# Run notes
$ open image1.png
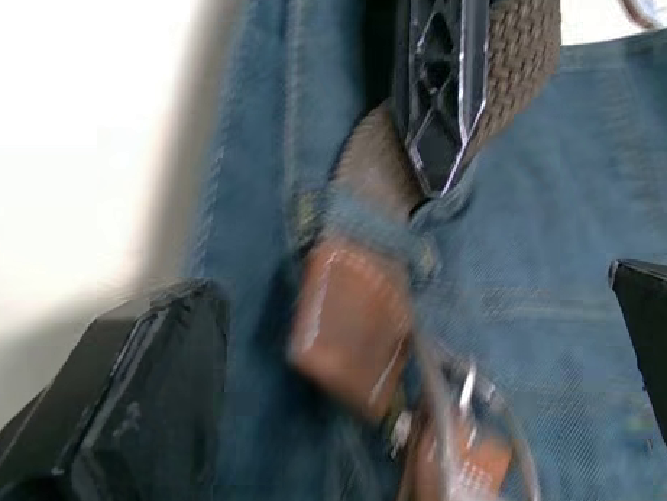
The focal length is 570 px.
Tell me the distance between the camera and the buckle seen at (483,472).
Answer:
109 mm
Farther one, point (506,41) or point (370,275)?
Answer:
Point (506,41)
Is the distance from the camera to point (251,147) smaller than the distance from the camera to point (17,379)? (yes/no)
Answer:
No
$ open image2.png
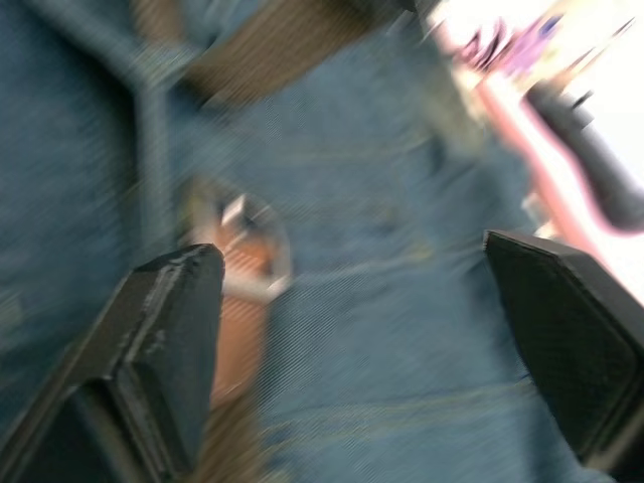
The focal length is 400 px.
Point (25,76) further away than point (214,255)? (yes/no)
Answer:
Yes
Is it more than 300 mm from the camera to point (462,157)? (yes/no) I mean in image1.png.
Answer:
No
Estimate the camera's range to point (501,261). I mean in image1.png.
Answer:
191 mm
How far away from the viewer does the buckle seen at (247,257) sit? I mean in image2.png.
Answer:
146 mm
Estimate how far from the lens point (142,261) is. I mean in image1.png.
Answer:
125 mm
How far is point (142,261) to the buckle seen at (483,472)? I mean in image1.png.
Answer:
84 mm
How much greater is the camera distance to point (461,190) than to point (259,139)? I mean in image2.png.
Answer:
88 mm
